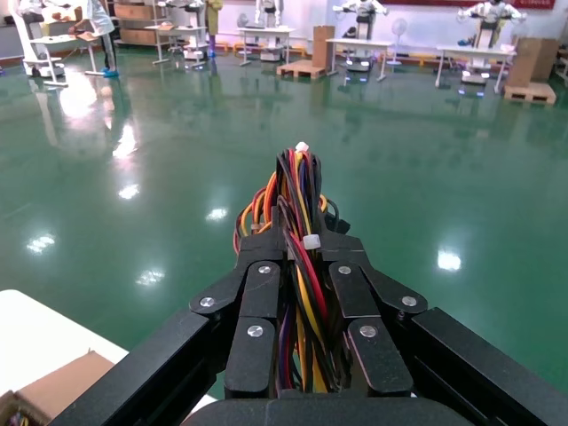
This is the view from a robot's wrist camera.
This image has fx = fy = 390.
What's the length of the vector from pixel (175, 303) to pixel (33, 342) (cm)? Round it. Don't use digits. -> ninety-three centimetres
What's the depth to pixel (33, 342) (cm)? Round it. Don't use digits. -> ninety-four centimetres
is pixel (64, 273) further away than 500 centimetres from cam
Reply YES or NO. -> NO
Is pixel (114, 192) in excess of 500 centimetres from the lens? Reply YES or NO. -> NO
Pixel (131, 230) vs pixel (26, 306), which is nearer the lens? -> pixel (26, 306)
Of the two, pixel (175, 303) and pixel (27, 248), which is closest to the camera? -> pixel (175, 303)
